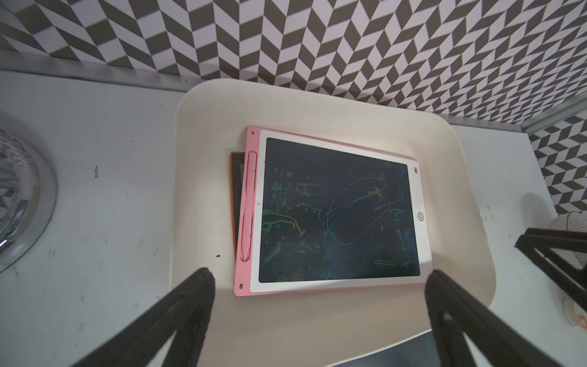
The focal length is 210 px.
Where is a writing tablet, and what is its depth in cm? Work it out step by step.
Pixel: (333, 228)
Endpoints: (332, 288), (342, 144)
Size in pixels = √((342 - 332)² + (288 - 144)²) = 144 px
Actual size ≈ 18.6 cm
Distance from the camera = focal length · actual size / size in pixels = 210 · 18.6 / 144 = 27.1 cm
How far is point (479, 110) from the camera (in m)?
0.477
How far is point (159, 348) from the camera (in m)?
0.064
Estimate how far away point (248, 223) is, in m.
0.243
